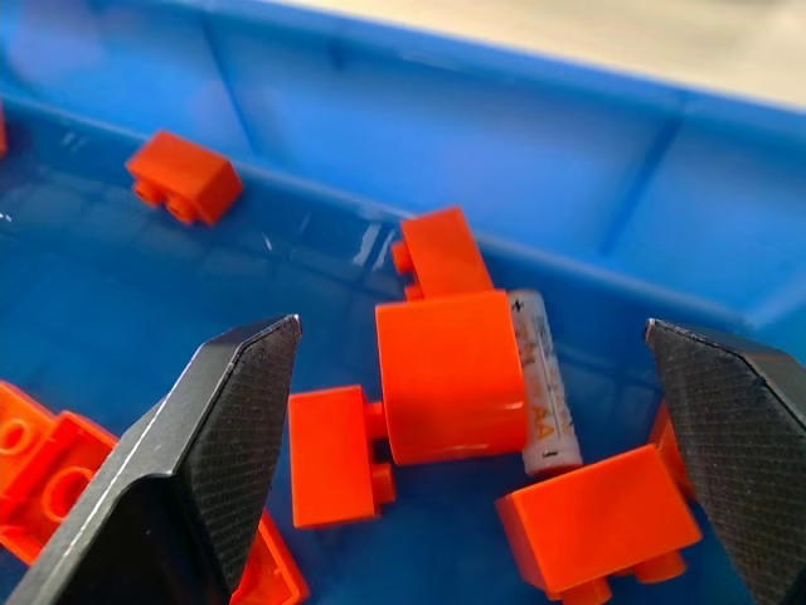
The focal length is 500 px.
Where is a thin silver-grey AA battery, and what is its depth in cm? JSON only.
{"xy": [544, 380], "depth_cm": 13.0}
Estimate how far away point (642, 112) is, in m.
0.10
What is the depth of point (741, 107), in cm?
10.1
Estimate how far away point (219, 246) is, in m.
0.17
